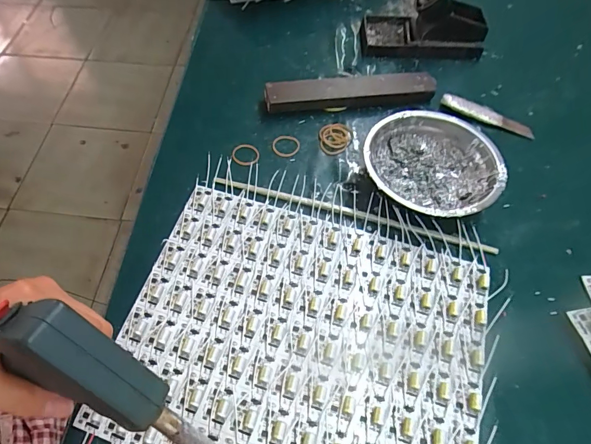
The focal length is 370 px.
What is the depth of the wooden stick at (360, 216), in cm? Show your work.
Edges: (214, 179), (499, 252)
Physical size ≈ 29.0 cm
Size in pixels = sqrt((499 - 214)^2 + (252 - 179)^2) = 294 px
Distance = focal length * physical size / size in pixels = 370 * 29.0 / 294 = 36.5 cm
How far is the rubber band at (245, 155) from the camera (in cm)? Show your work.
Edges: (231, 155), (259, 155)
Physical size ≈ 3.2 cm
Size in pixels = 259 - 231 = 28 px
Distance = focal length * physical size / size in pixels = 370 * 3.2 / 28 = 42.3 cm
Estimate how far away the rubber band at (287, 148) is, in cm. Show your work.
Edges: (271, 146), (300, 146)
Physical size ≈ 3.2 cm
Size in pixels = 300 - 271 = 29 px
Distance = focal length * physical size / size in pixels = 370 * 3.2 / 29 = 40.8 cm
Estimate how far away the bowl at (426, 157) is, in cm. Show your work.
Edges: (364, 165), (506, 166)
Physical size ≈ 14.0 cm
Size in pixels = sqrt((506 - 364)^2 + (166 - 165)^2) = 142 px
Distance = focal length * physical size / size in pixels = 370 * 14.0 / 142 = 36.5 cm
